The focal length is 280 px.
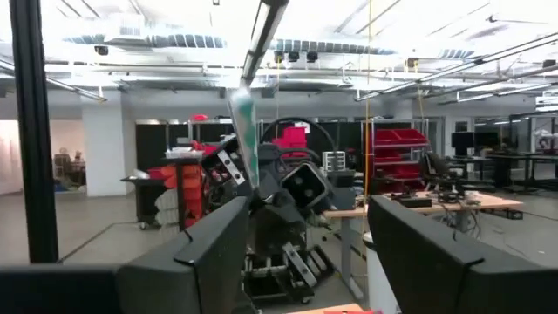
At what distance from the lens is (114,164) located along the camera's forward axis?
506.6 centimetres

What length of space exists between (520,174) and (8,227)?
8.597 m

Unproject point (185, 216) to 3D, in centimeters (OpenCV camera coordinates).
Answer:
(-86.7, 52.6, 256.3)

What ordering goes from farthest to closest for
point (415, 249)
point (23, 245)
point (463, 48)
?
1. point (463, 48)
2. point (23, 245)
3. point (415, 249)

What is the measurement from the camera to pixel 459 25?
403.6 cm

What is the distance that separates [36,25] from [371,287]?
2.345 metres

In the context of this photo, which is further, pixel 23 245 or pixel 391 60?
pixel 391 60

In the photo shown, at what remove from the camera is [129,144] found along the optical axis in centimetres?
507.4

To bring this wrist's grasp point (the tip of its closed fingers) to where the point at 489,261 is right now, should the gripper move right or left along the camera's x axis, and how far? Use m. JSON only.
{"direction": "right", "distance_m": 0.033}

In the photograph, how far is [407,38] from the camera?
423.5 cm

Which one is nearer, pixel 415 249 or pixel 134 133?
pixel 415 249

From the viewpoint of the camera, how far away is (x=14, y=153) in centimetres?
472.3

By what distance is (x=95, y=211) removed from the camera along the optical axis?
15.892 feet

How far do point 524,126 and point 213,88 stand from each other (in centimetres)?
568.6

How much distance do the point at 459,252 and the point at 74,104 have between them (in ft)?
20.611

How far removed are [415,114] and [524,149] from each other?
2086 millimetres

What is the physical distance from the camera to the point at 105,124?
5052 mm

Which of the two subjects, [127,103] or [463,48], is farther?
[127,103]

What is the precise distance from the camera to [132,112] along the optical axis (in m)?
5.010

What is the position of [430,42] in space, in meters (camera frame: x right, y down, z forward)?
(2.284, -1.779, 4.271)

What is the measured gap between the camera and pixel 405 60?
4716 mm

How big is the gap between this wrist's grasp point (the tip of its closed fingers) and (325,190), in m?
0.228

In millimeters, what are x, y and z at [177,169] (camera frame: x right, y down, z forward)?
(-919, 96, 2513)

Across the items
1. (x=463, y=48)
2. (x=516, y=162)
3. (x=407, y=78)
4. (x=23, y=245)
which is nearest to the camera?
(x=23, y=245)

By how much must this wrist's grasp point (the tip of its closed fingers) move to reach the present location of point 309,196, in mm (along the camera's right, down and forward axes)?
(25, 27, 229)

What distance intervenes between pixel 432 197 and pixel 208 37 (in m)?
3.194

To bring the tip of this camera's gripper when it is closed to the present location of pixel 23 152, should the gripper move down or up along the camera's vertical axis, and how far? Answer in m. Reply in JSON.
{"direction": "up", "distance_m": 0.031}
